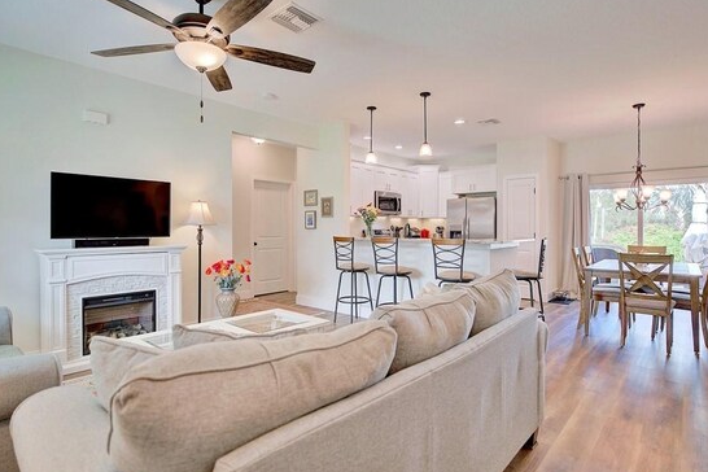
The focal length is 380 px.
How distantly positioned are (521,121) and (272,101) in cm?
333

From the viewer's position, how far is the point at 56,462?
2.91ft

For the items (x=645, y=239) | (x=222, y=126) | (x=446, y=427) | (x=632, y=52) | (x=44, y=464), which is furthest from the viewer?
(x=645, y=239)

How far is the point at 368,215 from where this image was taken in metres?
5.29

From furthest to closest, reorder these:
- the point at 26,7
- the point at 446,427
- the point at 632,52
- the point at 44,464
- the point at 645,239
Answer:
the point at 645,239, the point at 632,52, the point at 26,7, the point at 446,427, the point at 44,464

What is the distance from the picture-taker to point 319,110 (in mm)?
4781

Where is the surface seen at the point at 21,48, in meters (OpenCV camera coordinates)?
(-2.80, -1.58, 3.20)

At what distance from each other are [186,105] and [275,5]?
7.20 feet

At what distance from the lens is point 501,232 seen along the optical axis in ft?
21.2

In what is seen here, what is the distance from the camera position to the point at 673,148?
17.9ft

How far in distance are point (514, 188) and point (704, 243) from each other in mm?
2692

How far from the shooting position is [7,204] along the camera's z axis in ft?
10.5

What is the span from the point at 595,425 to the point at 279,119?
4.60 meters

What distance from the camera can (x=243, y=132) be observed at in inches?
188

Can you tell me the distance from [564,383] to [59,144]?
15.5 feet

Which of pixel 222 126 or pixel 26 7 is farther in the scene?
pixel 222 126

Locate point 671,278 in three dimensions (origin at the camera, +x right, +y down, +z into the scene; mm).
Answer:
(2991, 394, 3526)

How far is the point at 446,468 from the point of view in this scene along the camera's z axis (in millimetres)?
1306

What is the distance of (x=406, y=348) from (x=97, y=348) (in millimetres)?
916

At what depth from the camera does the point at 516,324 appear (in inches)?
73.5

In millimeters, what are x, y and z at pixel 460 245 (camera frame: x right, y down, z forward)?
(1117, 97, 3927)

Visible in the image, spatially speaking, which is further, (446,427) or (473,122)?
(473,122)

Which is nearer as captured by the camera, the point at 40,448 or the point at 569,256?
the point at 40,448
